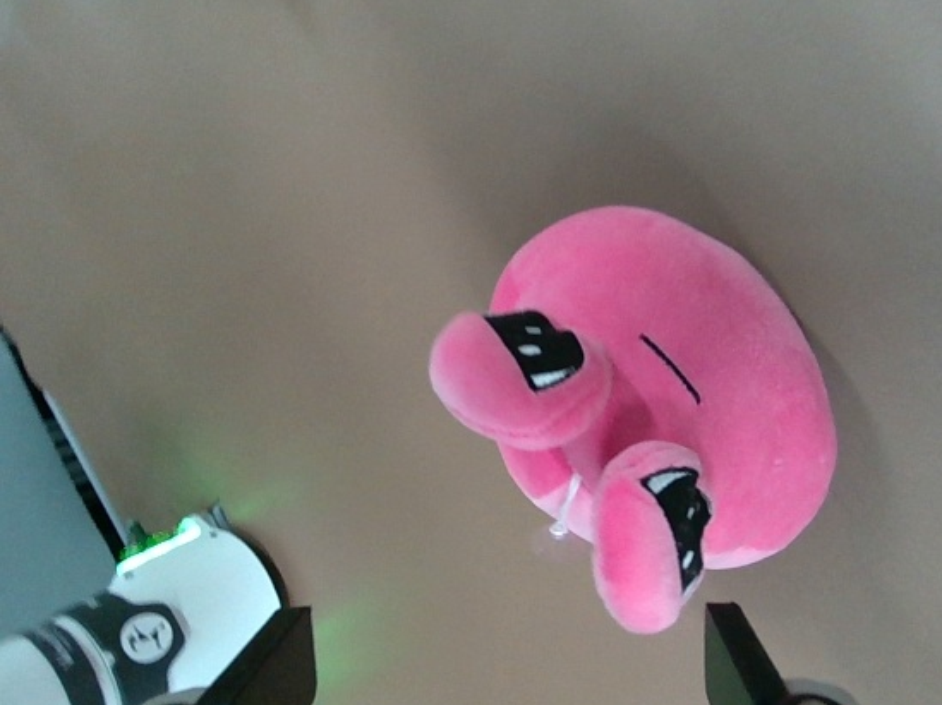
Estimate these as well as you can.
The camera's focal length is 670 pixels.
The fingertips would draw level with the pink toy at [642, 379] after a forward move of 91 mm.
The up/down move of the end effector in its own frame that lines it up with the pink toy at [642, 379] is 47 mm up.
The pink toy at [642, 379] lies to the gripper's right.
